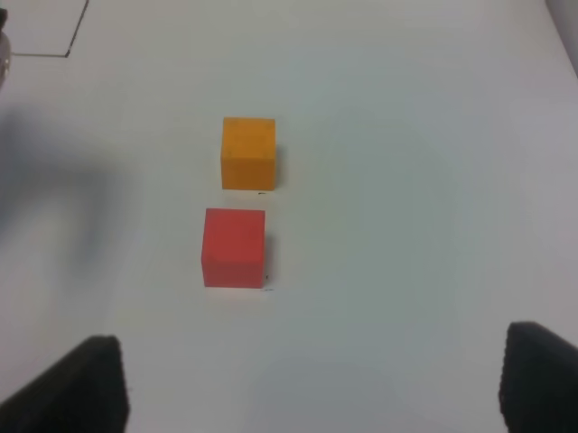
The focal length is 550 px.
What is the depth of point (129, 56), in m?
0.534
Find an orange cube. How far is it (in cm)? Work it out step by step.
Location: (248, 153)
Edge pixels: (248, 117), (248, 189)
Size in pixels = 189 − 117 = 72 px
True size ≈ 5.7 cm
Depth = focal length × true size ÷ size in pixels = 550 × 5.7 ÷ 72 = 43.5 cm
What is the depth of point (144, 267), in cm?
39.5
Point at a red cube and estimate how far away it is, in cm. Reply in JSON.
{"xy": [234, 247], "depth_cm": 36.2}
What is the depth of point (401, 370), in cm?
36.3
